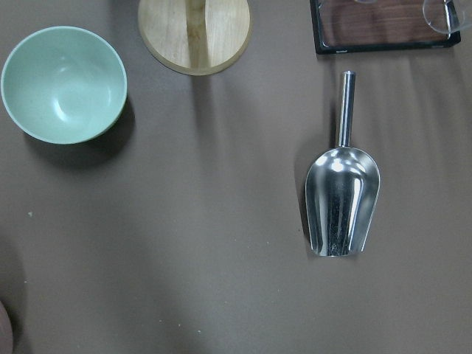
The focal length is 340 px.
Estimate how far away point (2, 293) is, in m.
0.407
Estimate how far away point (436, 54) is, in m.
0.496
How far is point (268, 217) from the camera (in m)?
0.451
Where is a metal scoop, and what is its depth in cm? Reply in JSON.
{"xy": [343, 180], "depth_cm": 43.5}
